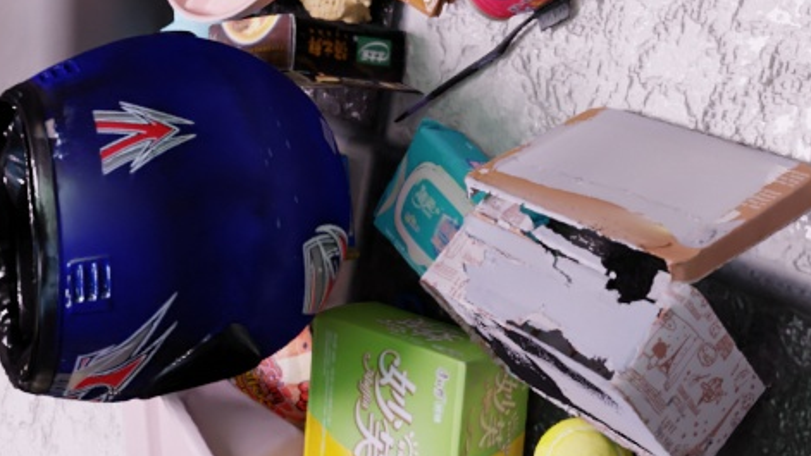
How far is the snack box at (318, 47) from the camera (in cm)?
118.6
